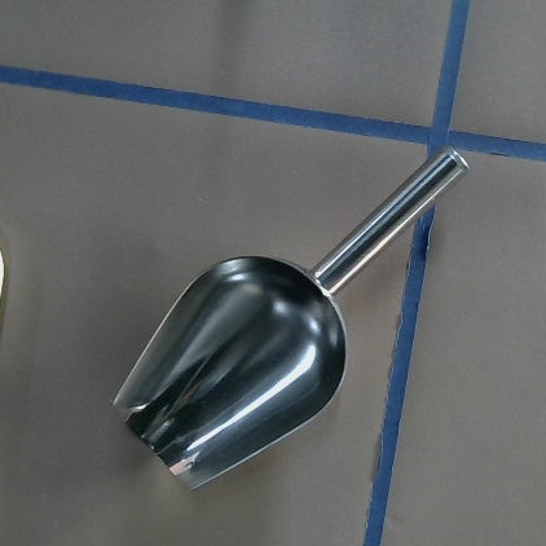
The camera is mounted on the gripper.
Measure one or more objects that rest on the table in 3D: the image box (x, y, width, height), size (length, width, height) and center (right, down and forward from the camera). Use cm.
- stainless steel scoop: [114, 147, 354, 341], [22.8, 9.4, 5.6], [1.2, 2.3, 32.9] cm

